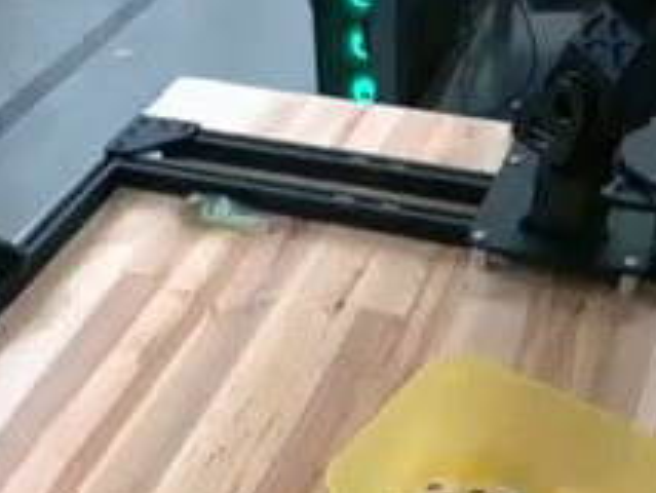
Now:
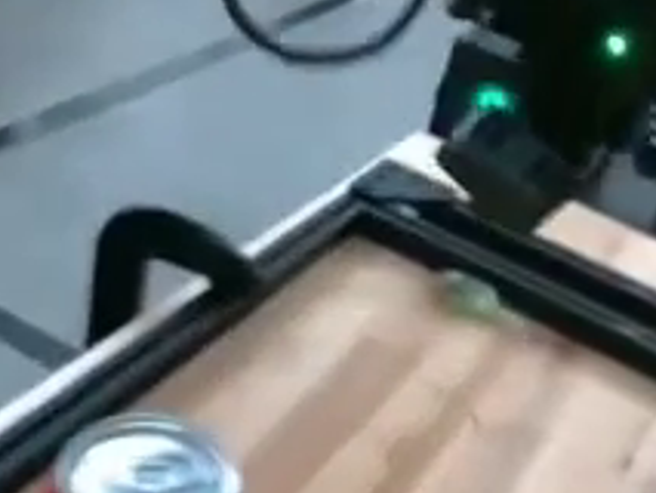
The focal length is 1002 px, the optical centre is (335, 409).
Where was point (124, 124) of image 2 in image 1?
[47, 120]
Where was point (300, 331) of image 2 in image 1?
[74, 280]
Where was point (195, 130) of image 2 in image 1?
[113, 104]
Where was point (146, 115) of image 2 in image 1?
[64, 104]
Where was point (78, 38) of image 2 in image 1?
out of view
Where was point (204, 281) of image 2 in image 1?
out of view
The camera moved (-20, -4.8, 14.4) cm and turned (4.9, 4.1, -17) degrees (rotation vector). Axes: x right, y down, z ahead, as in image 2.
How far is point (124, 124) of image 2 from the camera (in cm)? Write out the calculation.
Match in image 1: (47, 120)
Lens distortion: small
Corrected for the turn = (47, 120) rotated by (-4.9, -4.1, 17) degrees = (62, 124)
Shift in x = 62 - 124 = -62 px
Pixels from centre = 62 - 335 = -273 px
Depth = (focal length × move right - pixels from centre × move ahead) / shift = (1002 × (-20) - (-273) × 14.4) / (-62) = (-20040 - (-3931.2)) / (-62) = -16108.8 / (-62) = 259.8 cm
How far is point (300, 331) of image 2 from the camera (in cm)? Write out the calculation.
Match in image 1: (74, 280)
Lens distortion: small
Corrected for the turn = (74, 280) rotated by (-4.9, -4.1, 17) degrees = (37, 282)
Shift in x = 37 - 300 = -263 px
Pixels from centre = 37 - 335 = -298 px
Depth = (focal length × move right - pixels from centre × move ahead) / shift = (1002 × (-20) - (-298) × 14.4) / (-263) = (-20040 - (-4291.2)) / (-263) = -15748.8 / (-263) = 59.9 cm
